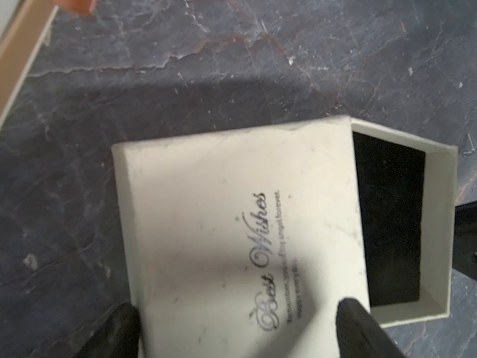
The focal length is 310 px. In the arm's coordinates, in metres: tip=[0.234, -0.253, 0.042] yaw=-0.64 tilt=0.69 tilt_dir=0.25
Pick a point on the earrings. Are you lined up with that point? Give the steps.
Earrings: pixel (471, 146)
Where the gripper would land if lowered straight down: (236, 320)
Error right in the image: about 0.197 m
Error up in the image: about 0.056 m
Image right, in the arm's axes = (cos(yaw), sin(yaw)) = (cos(-0.64), sin(-0.64)) = (0.802, -0.597)
Image up, in the arm's axes = (-sin(yaw), cos(yaw)) = (0.597, 0.802)
Move = error right * image right + error up * image up = 0.197 * (0.802, -0.597) + 0.056 * (0.597, 0.802) = (0.191, -0.073) m
New position = tip + move = (0.234, -0.253) + (0.191, -0.073) = (0.425, -0.326) m
Length of the move = sqrt(0.191^2 + (-0.073)^2) = 0.204 m
Lined up (within 0.02 m)? 0.204 >= 0.02, so no
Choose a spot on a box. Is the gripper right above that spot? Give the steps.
Box: pixel (222, 232)
Where the gripper would land if lowered straight down: (236, 320)
Error right in the image: about -0.008 m
Error up in the image: about 0.027 m
Image right, in the arm's axes = (cos(yaw), sin(yaw)) = (cos(-0.64), sin(-0.64)) = (0.802, -0.597)
Image up, in the arm's axes = (-sin(yaw), cos(yaw)) = (0.597, 0.802)
Move = error right * image right + error up * image up = -0.008 * (0.802, -0.597) + 0.027 * (0.597, 0.802) = (0.010, 0.026) m
New position = tip + move = (0.234, -0.253) + (0.010, 0.026) = (0.244, -0.227) m
Length of the move = sqrt(0.010^2 + 0.026^2) = 0.028 m
Lined up (within 0.02 m)? 0.028 >= 0.02, so no
